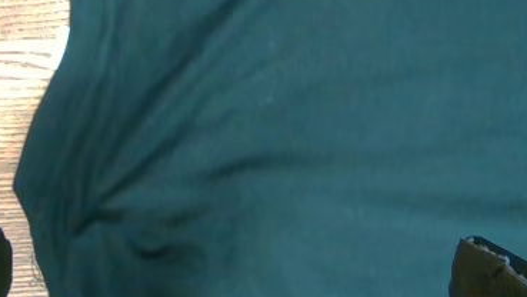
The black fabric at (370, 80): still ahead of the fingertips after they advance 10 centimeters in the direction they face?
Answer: Yes.
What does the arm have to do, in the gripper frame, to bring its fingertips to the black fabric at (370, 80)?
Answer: 8.5 centimeters to the right, 5.1 centimeters down, 19.3 centimeters forward.
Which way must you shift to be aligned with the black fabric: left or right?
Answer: Right.
